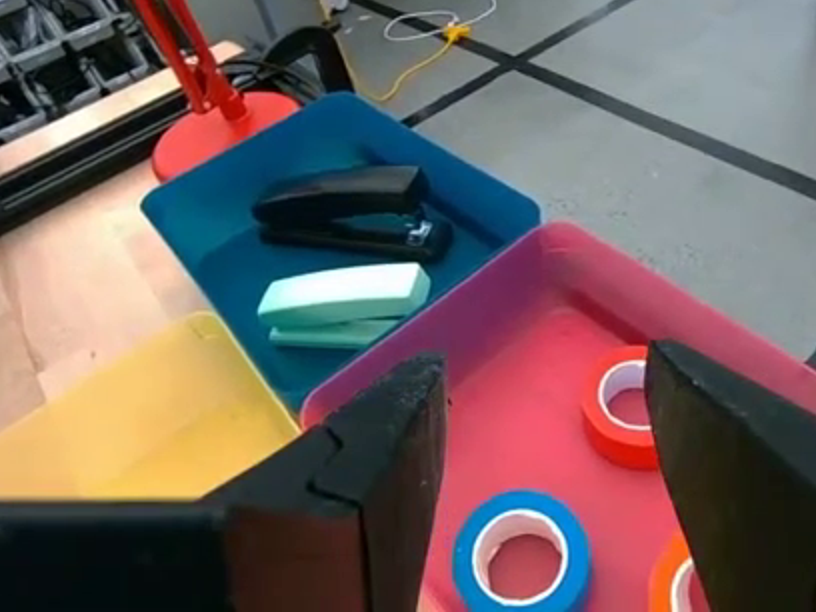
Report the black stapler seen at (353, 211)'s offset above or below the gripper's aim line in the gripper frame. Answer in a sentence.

The gripper should go 74 mm down.

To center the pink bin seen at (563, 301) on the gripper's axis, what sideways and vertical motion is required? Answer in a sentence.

Go 40 mm right and 115 mm down.

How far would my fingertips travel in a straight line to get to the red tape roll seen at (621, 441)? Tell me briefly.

About 231 mm straight-line.

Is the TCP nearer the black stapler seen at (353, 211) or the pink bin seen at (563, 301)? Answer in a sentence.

It's the pink bin that's closer.

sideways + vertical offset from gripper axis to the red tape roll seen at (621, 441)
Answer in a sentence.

Shift 58 mm right and 141 mm down.

